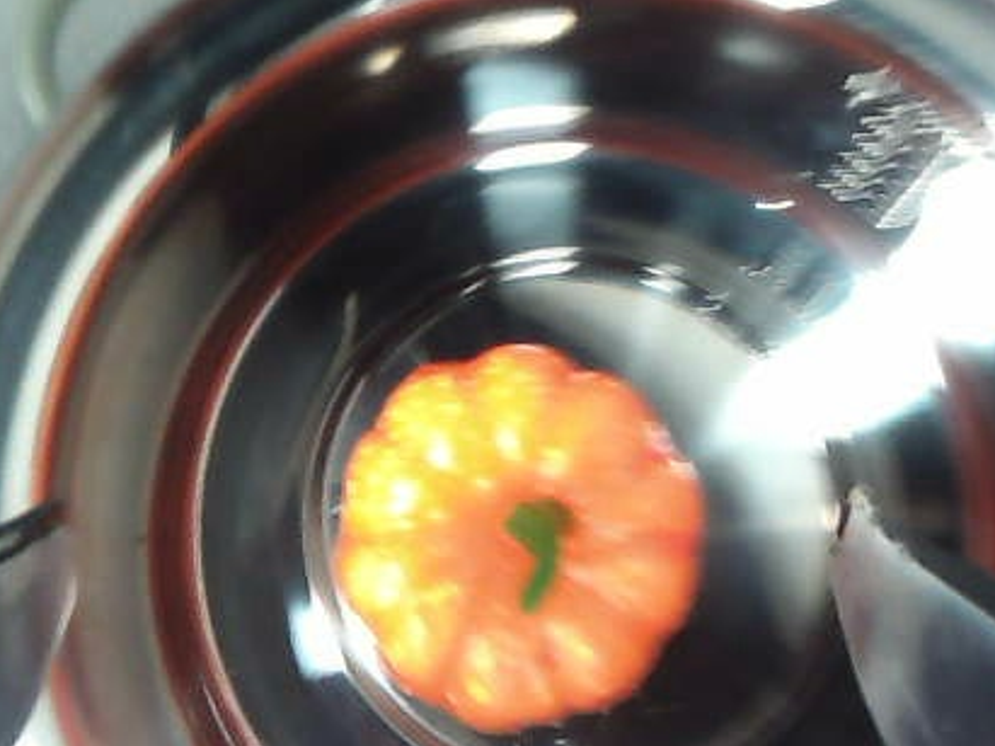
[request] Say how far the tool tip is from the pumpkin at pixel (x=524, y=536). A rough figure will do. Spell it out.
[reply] Seven centimetres
